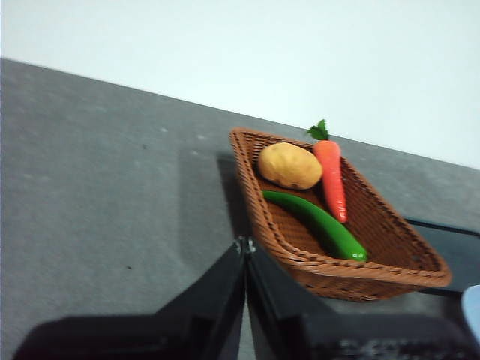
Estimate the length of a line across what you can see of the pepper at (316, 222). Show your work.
Actual span ≈ 2.9 cm
Edge pixels: (310, 230), (326, 212)
Apparent span = √((326 − 310)² + (230 − 212)²) = 24 px
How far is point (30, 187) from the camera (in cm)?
33.7
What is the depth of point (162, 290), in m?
0.281
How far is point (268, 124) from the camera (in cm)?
77.3
